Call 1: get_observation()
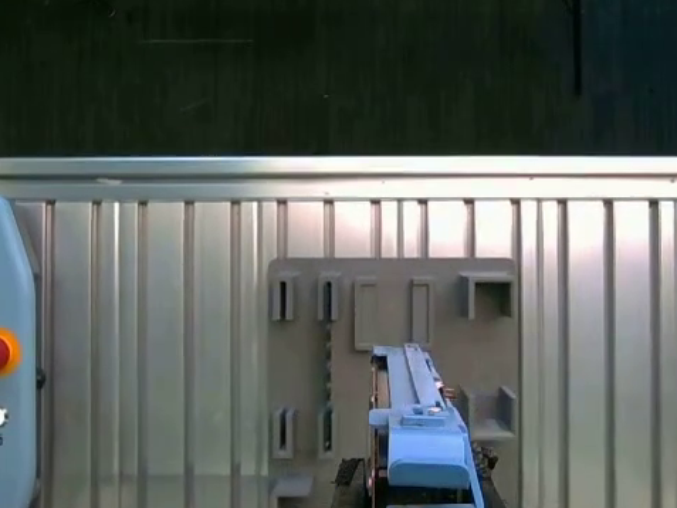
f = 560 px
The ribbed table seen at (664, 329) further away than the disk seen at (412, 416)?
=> Yes.
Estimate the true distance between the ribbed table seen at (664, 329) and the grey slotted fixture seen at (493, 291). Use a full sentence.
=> Measured point to point, the ribbed table seen at (664, 329) and the grey slotted fixture seen at (493, 291) are 15.4 cm apart.
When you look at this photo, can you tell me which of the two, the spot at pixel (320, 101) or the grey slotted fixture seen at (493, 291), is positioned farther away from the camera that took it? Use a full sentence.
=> In this photo, of the spot at pixel (320, 101) and the grey slotted fixture seen at (493, 291), the more distant one is the spot at pixel (320, 101).
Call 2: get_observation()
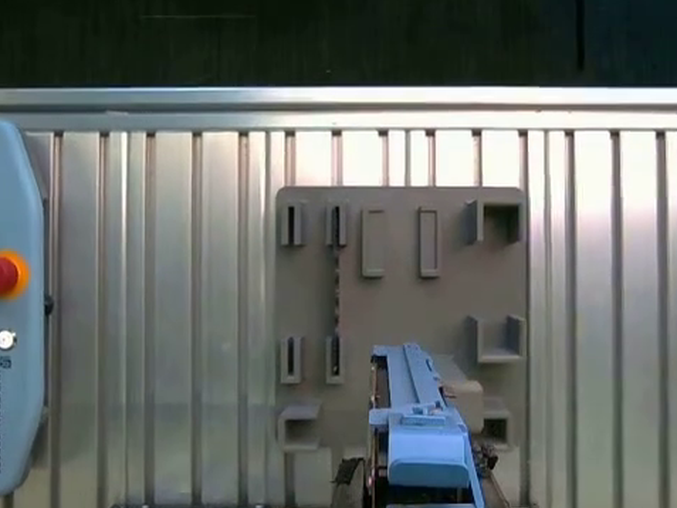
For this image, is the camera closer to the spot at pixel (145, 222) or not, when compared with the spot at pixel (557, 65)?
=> Yes.
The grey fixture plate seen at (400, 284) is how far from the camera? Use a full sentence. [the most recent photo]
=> The distance from the camera to the grey fixture plate seen at (400, 284) is 46.3 cm.
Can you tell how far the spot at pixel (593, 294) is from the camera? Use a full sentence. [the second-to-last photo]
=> The distance from the camera to the spot at pixel (593, 294) is 46.4 cm.
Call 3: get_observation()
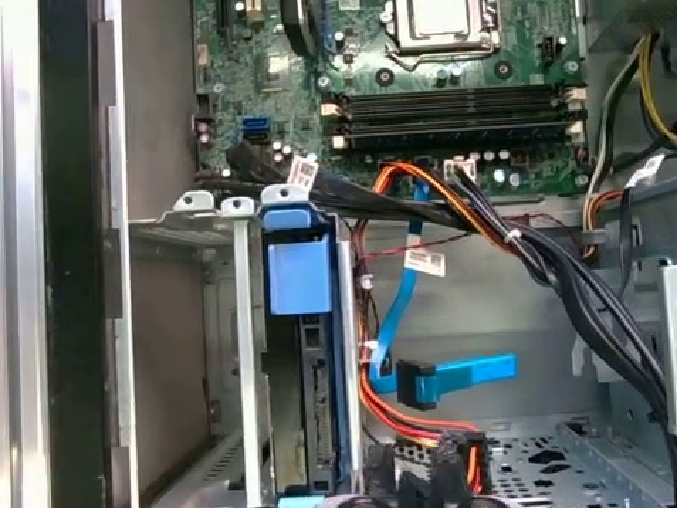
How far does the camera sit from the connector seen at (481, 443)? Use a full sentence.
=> The range from the camera to the connector seen at (481, 443) is 20.3 cm.
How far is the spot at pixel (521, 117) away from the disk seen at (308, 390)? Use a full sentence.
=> Going straight from the spot at pixel (521, 117) to the disk seen at (308, 390) covers 22.4 cm.
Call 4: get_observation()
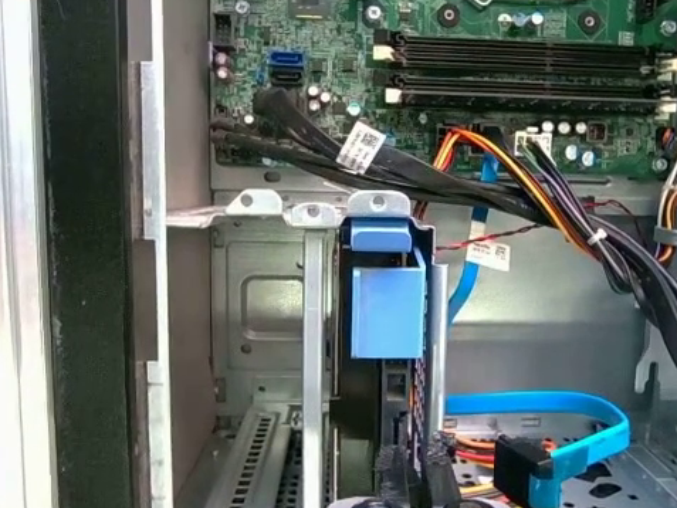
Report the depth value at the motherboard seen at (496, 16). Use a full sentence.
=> The camera depth at the motherboard seen at (496, 16) is 28.3 cm.
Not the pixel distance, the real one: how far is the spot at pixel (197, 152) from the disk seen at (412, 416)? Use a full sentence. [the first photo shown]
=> The spot at pixel (197, 152) and the disk seen at (412, 416) are 125.6 cm apart.
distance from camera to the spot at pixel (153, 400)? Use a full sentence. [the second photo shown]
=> The estimated depth of the spot at pixel (153, 400) from the camera is 48.3 cm.
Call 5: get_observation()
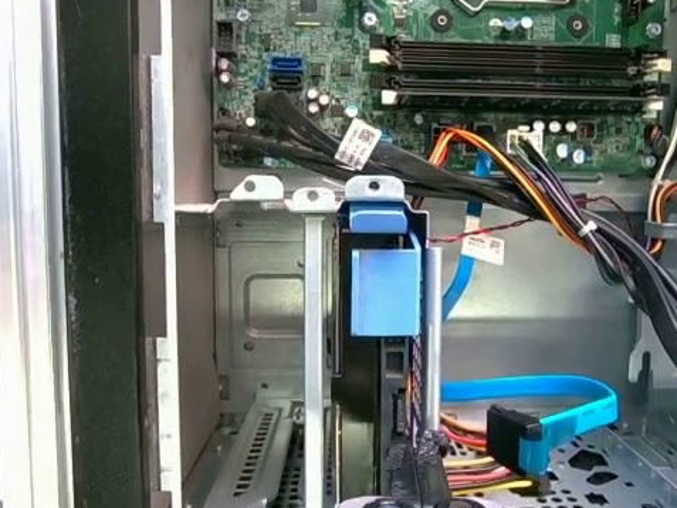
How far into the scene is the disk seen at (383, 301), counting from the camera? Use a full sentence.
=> Judging by eye, the disk seen at (383, 301) is 16.8 cm from the camera.
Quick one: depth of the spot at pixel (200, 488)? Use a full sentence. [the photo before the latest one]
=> Measured from the camera, the spot at pixel (200, 488) is 23.4 cm away.
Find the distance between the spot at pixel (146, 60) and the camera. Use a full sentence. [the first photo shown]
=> Seen from the camera, the spot at pixel (146, 60) lies at a depth of 133.0 cm.
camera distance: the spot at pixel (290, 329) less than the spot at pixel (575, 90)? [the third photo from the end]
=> Yes.
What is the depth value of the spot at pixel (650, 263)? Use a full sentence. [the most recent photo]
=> The spot at pixel (650, 263) appears at a camera distance of 24.2 cm.
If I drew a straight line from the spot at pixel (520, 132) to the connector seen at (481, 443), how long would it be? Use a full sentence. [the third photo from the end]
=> As the crow flies, the spot at pixel (520, 132) to the connector seen at (481, 443) is 19.4 cm.
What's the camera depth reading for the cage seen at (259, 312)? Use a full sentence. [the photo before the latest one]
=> Along the camera's viewing axis, the cage seen at (259, 312) is 31.7 cm out.
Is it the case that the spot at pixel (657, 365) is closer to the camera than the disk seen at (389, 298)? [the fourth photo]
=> No.
